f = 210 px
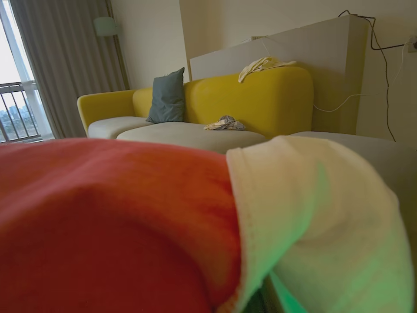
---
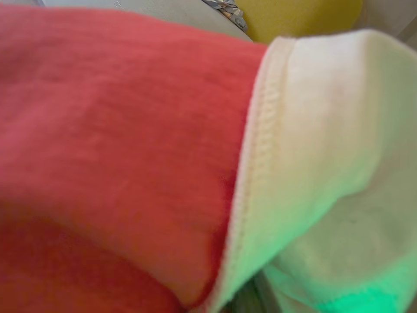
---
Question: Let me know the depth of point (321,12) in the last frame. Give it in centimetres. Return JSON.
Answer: {"value_cm": 72}

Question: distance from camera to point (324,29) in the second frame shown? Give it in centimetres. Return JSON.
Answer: {"value_cm": 73}

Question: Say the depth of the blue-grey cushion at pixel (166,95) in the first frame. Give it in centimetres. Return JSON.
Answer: {"value_cm": 174}

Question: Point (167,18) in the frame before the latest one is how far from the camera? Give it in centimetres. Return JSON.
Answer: {"value_cm": 213}

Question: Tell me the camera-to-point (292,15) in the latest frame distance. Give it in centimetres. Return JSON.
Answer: {"value_cm": 76}

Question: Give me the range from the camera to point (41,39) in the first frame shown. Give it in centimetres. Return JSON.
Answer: {"value_cm": 274}

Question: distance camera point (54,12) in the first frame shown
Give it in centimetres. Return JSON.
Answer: {"value_cm": 274}

